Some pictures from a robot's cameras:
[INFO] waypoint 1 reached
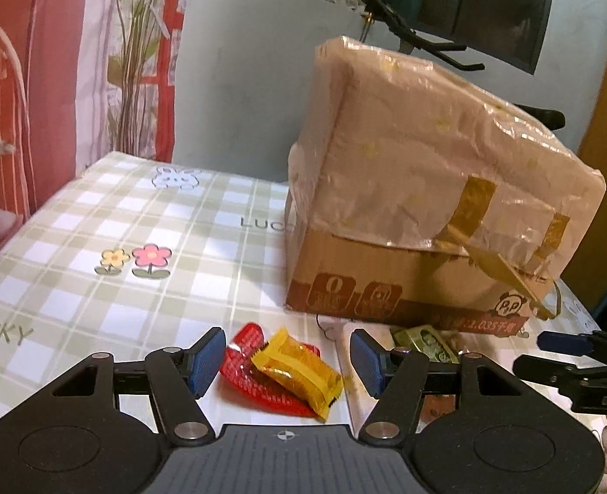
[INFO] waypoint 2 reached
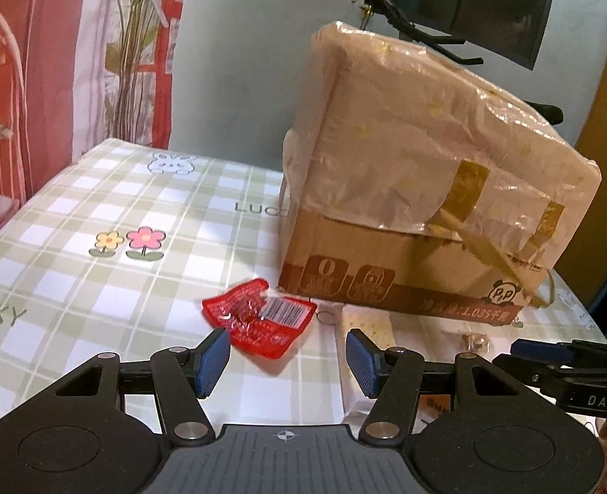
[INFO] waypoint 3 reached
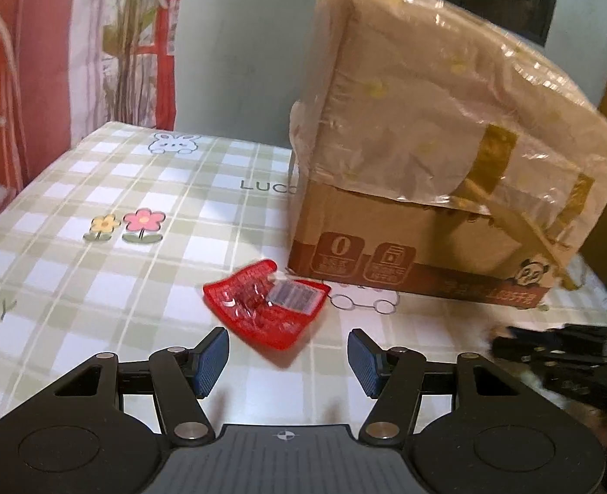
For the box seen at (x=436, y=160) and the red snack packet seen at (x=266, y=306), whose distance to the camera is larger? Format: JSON {"result": "red snack packet"}
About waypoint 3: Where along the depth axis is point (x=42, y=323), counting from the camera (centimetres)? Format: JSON {"result_cm": 17.4}
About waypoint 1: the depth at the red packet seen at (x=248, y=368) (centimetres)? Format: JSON {"result_cm": 21.6}
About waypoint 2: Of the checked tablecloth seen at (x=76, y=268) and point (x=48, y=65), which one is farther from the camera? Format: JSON {"result": "point (x=48, y=65)"}
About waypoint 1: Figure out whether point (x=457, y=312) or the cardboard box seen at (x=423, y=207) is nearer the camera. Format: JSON {"result": "cardboard box seen at (x=423, y=207)"}
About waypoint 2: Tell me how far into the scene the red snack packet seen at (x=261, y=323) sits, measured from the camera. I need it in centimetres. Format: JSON {"result_cm": 25.2}
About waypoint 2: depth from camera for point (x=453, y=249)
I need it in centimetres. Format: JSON {"result_cm": 26.2}
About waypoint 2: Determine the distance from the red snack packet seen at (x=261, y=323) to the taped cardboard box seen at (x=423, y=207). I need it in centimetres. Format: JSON {"result_cm": 15.6}
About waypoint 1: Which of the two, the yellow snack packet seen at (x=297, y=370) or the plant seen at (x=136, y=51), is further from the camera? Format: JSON {"result": "plant"}
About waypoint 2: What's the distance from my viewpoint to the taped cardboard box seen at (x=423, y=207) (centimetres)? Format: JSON {"result_cm": 23.7}
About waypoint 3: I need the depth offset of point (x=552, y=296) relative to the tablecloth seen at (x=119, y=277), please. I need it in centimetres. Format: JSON {"result_cm": 10.9}
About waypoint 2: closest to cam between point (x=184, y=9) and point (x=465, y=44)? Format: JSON {"result": "point (x=184, y=9)"}
